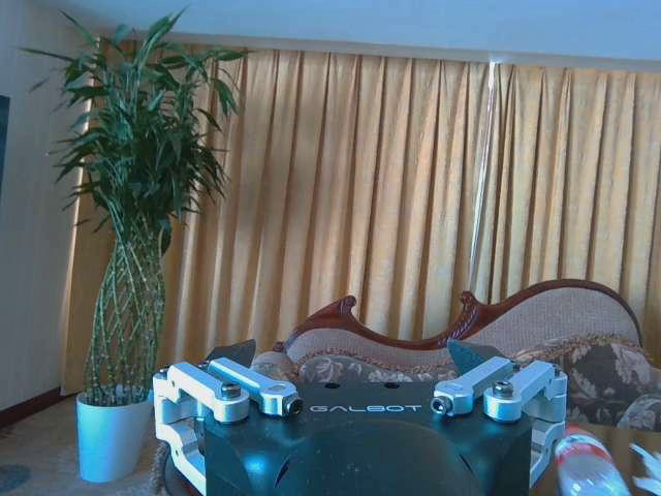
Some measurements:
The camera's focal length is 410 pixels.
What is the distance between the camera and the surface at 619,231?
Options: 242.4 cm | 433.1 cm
242.4 cm
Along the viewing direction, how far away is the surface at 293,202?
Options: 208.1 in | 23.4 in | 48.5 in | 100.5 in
100.5 in
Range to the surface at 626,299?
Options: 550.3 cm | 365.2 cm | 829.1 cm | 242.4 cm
242.4 cm
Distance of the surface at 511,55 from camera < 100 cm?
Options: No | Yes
No
